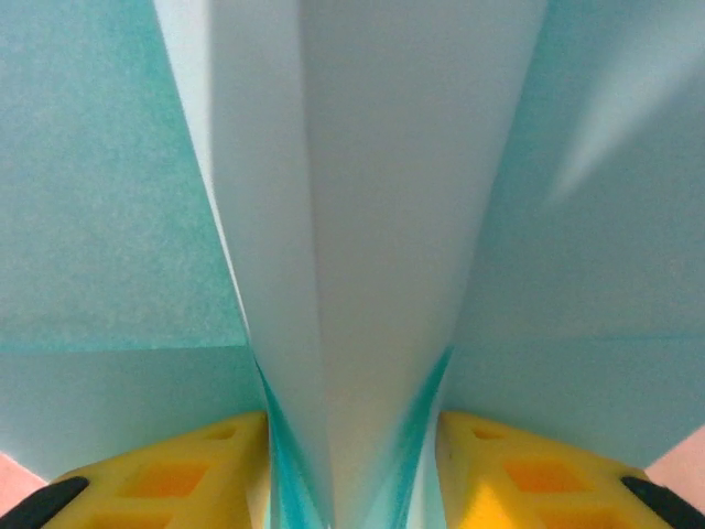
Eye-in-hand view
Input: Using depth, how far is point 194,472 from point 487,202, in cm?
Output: 7.0cm
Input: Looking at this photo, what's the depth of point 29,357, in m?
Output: 0.090m
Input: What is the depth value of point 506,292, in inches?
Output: 3.4in
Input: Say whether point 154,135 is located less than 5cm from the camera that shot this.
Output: No
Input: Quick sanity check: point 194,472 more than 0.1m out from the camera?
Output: No
